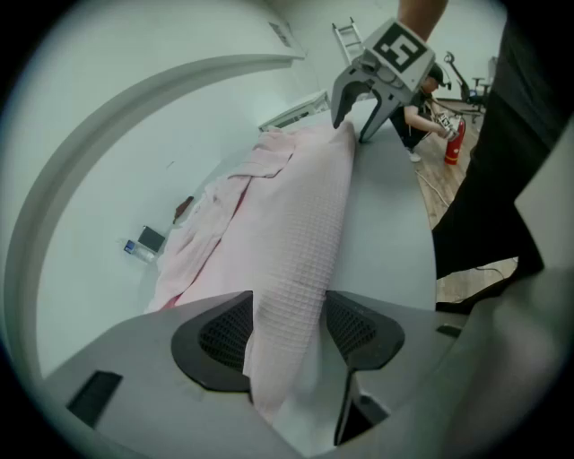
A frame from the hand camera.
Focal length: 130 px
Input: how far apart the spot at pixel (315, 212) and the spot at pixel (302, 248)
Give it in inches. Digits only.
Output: 1.4
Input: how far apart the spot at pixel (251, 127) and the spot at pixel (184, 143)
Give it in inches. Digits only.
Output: 26.2
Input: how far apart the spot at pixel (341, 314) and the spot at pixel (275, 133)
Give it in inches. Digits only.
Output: 14.7
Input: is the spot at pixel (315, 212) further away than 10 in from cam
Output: Nope.
